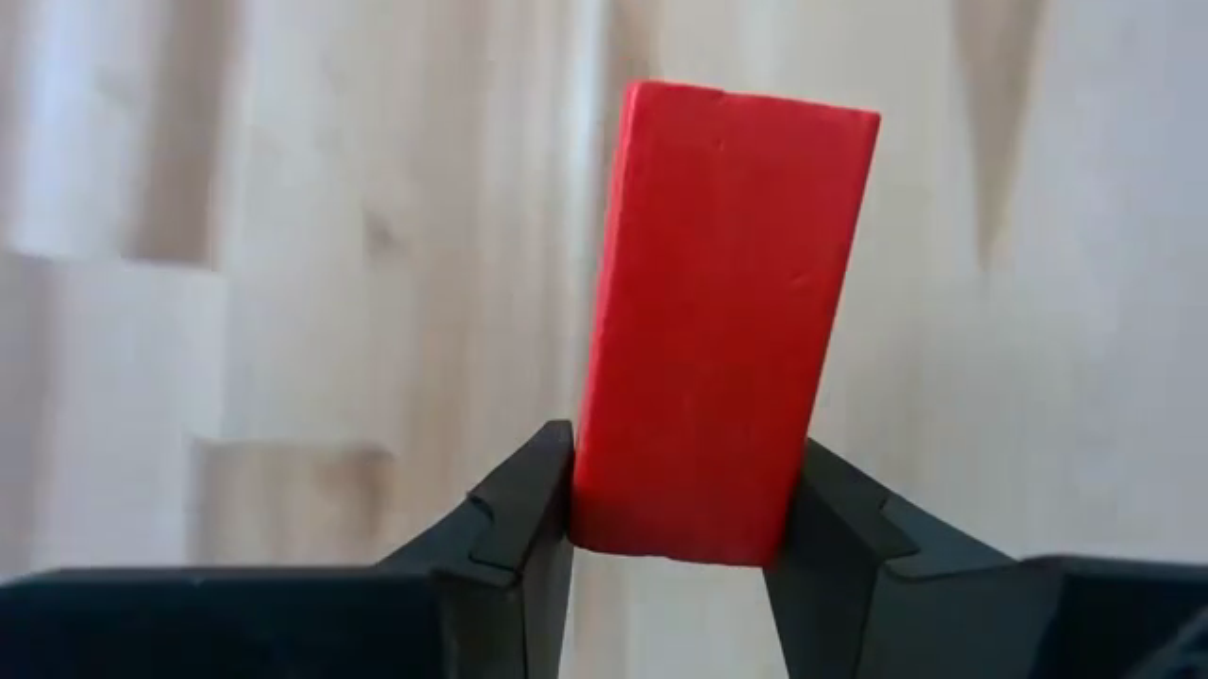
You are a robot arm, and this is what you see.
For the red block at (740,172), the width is 2.7 cm.
